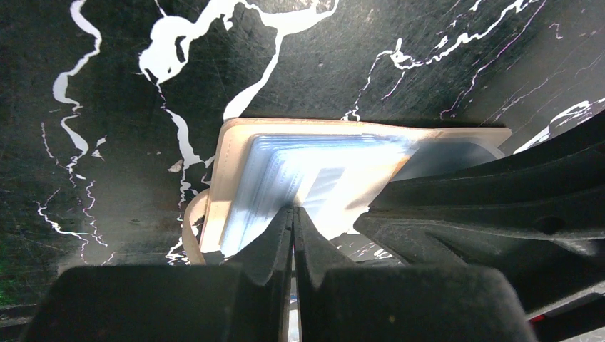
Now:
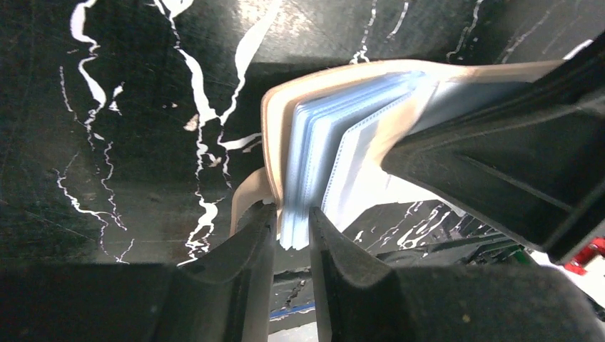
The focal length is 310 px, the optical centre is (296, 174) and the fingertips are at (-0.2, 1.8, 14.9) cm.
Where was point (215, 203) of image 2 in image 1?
[196, 226]
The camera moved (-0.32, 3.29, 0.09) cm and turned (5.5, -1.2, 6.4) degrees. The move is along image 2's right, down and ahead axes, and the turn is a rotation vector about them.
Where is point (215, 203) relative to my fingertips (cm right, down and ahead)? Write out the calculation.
In image 1: (196, 226)
Lens distortion: small
Without the rotation = (196, 226) rotated by (-5.5, 1.2, -6.4) degrees = (209, 267)
Parallax in y = 267 - 203 = 64 px
Pixels from centre = 267 - 174 = 93 px
Depth = (focal length × move down - pixels from centre × move ahead) / parallax = (310 × 3.29 - 93 × 0.09) / 64 = (1019.9 - 8.37) / 64 = 1011.53 / 64 = 15.8 cm
Right of the camera = (x - centre x) × depth / focal length = (215 - 296) × 15.8 / 310 = -4.1 cm
Down from the camera = (y - centre y) × depth / focal length = (203 - 174) × 15.8 / 310 = 1.5 cm
From the fingertips = (right, down, depth) - fingertips = (-4.1, 1.5, 15.8) - (-0.2, 1.8, 14.9) = (-3.9, -0.3, 0.9) cm
Is that point where the fingertips would close? maybe
